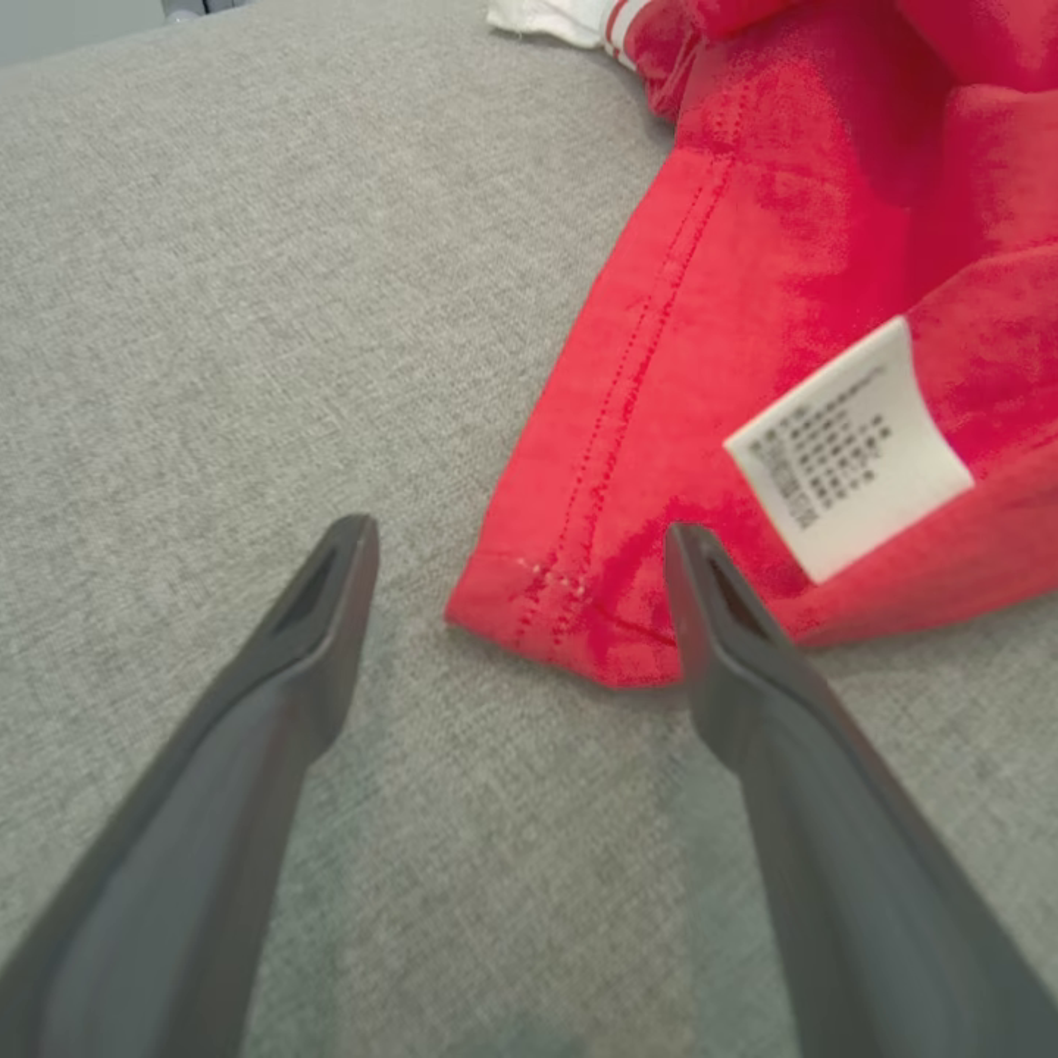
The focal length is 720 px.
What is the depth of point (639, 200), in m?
0.173
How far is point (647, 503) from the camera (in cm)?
12.5
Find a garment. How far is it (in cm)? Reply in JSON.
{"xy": [1004, 193], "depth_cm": 12.3}
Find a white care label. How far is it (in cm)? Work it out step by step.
Location: (847, 460)
Opposite edges: (765, 509), (924, 407)
Span in pixels = √((924 − 765)² + (509 − 407)²) = 189 px
True span ≈ 2.5 cm
Depth = focal length × true span ÷ span in pixels = 720 × 2.5 ÷ 189 = 9.5 cm
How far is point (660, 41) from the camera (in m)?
0.206
